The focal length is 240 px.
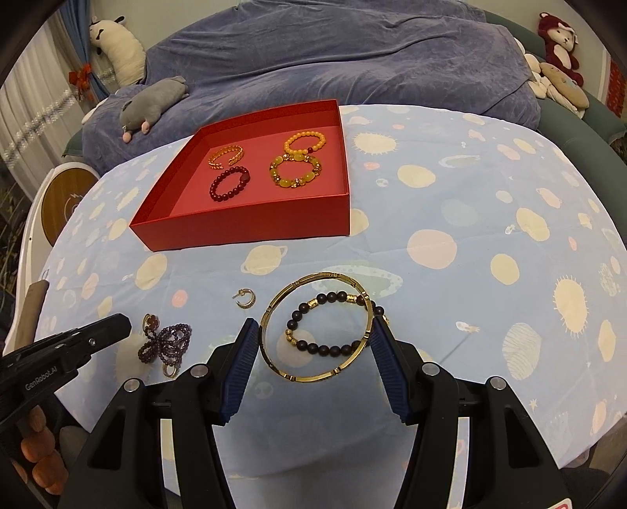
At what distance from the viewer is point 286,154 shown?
319mm

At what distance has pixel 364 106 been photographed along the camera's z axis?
0.389 m

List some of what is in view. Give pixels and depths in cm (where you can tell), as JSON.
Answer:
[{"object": "dark bead bracelet", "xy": [319, 349]}, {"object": "gold bangle", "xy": [329, 274]}, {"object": "cloth", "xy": [457, 313], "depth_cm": 16.4}]

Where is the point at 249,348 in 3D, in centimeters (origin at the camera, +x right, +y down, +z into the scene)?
(-2.9, 3.8, 10.1)

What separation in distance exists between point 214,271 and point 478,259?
248mm

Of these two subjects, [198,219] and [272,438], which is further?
[198,219]

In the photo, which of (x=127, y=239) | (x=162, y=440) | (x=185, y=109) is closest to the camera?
(x=162, y=440)

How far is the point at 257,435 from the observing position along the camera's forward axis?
0.449 feet

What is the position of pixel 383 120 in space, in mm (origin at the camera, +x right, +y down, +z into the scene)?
(116, -241, 348)

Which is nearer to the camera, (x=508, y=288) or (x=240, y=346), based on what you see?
(x=240, y=346)

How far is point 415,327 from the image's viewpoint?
0.165 m

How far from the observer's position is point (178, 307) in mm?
205

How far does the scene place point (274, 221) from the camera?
0.678ft

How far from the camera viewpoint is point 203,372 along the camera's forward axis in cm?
7.3

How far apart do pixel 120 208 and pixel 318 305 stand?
1.405 feet

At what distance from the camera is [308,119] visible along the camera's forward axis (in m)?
0.339

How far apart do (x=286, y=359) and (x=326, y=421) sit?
5.4 cm

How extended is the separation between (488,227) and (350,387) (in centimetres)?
20.4
